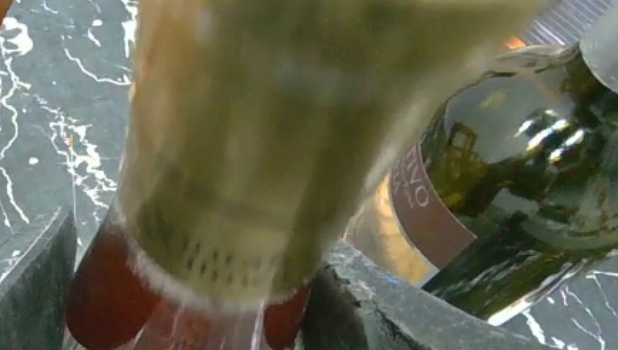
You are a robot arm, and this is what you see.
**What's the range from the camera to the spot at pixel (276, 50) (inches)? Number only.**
2.4

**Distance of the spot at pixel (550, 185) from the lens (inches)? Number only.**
7.6

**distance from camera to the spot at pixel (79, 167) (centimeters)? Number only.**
36.7

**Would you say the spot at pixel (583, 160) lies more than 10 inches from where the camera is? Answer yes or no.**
no

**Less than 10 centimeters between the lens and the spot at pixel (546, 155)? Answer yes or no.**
no

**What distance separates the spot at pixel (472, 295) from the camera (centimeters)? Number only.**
23.3

